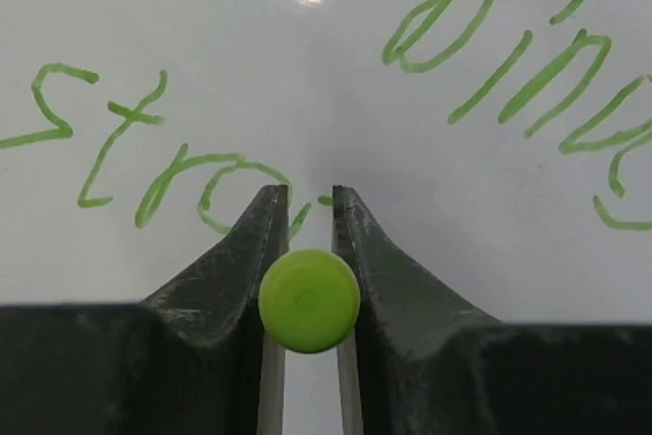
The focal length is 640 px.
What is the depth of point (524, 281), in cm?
18.1
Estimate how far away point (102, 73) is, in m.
0.180
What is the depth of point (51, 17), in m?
0.178
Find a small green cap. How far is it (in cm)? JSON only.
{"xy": [310, 288], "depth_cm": 8.7}
